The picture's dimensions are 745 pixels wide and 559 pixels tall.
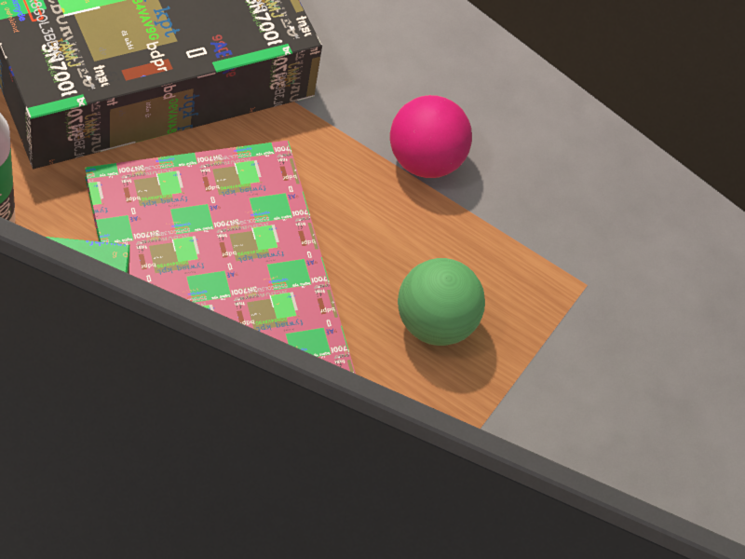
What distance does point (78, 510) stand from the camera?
752 millimetres

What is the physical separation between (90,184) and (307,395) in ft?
2.08

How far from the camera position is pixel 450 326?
1143 millimetres

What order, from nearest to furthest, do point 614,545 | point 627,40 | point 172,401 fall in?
point 614,545 < point 172,401 < point 627,40

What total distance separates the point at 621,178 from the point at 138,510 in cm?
63.4

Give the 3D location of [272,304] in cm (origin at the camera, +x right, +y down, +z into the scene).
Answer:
(-6.5, 1.6, 116.9)

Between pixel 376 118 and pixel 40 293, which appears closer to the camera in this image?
pixel 40 293

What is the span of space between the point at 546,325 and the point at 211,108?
274mm

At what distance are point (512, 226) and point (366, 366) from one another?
0.16 m

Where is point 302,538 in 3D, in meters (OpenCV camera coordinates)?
(-0.027, 0.098, 0.685)

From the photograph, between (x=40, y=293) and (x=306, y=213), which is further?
(x=306, y=213)

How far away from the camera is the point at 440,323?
44.94 inches

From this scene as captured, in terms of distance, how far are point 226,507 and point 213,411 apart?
0.07 metres

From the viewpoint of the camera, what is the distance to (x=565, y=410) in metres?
1.17

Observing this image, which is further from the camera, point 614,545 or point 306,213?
point 306,213

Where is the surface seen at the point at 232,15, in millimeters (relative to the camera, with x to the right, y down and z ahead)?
(-96, -181, 1235)

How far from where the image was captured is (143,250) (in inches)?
46.39

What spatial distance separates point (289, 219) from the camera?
120.6cm

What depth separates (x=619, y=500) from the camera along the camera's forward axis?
0.58 m

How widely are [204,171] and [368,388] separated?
0.65m

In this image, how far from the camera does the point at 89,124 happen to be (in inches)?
47.18

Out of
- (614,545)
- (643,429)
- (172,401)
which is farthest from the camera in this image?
(643,429)

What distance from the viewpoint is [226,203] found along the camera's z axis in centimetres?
120.6
